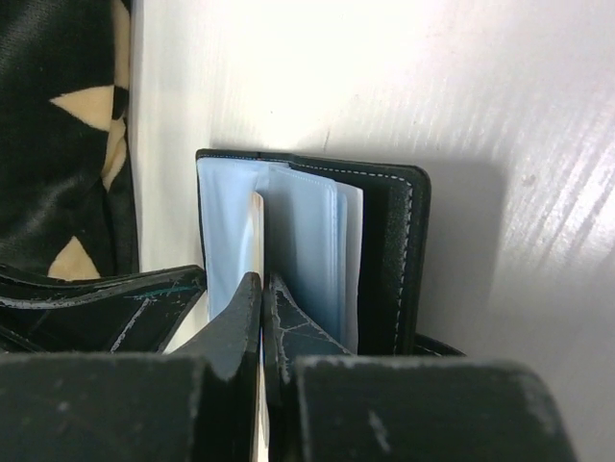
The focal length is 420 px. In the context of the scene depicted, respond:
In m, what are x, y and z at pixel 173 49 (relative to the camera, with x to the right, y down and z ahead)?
(-0.085, -0.114, 0.255)

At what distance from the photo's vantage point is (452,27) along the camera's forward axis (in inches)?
4.04

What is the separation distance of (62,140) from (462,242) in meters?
0.336

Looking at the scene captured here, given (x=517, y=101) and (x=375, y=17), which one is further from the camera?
(x=375, y=17)

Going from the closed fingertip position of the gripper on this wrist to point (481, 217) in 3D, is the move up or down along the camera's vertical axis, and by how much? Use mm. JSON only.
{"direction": "up", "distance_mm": 21}

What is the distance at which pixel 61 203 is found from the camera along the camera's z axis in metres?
0.343

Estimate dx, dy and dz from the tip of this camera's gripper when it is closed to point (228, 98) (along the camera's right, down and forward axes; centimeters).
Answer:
(-2.3, -8.2, 5.2)

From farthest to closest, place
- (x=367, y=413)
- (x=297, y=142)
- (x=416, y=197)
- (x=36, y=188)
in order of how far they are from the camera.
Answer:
(x=36, y=188), (x=297, y=142), (x=416, y=197), (x=367, y=413)

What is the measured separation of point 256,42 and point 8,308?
0.554 ft

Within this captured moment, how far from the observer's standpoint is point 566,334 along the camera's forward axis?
0.293 ft

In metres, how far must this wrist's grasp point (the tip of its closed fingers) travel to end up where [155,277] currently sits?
0.102

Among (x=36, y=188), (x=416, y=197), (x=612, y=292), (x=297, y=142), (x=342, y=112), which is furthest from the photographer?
(x=36, y=188)

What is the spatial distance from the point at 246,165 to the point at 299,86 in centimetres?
4.1

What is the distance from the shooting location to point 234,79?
0.193 m

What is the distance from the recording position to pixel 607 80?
0.261 ft

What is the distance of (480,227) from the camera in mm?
102

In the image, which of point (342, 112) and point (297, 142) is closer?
point (342, 112)

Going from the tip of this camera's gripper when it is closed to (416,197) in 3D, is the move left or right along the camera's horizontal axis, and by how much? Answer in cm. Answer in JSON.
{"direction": "right", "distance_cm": 4.3}

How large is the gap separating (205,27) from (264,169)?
4.13 inches

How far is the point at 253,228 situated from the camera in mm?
164

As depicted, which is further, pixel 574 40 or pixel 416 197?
pixel 416 197

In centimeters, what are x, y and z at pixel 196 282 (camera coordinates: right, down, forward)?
(-6.4, 2.9, 23.3)

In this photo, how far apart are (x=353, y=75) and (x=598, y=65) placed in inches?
2.60

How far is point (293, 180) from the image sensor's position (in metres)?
0.143

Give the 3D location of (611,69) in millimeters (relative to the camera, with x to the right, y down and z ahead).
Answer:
(53, -29, 79)

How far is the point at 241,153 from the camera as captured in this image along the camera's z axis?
0.629 feet

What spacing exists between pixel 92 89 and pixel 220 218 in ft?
0.716
